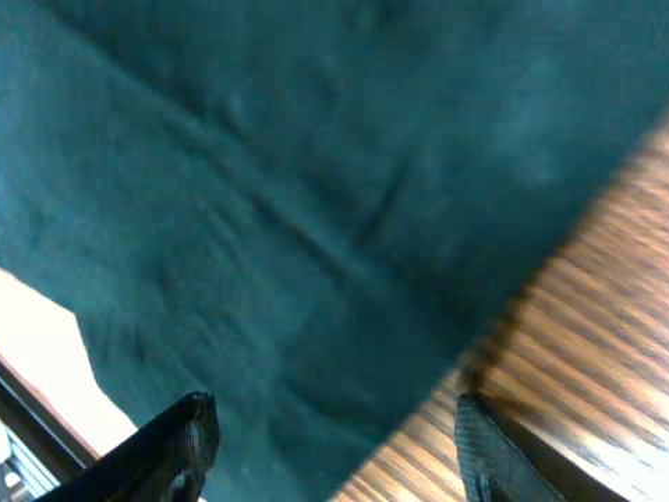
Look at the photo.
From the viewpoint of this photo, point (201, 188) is 4.5in away.
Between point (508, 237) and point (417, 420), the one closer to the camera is point (508, 237).
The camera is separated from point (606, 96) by 2.5in.
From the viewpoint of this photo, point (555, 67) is 2.5in away.
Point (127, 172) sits 5.0in from the camera.
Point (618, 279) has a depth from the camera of 2.8in.
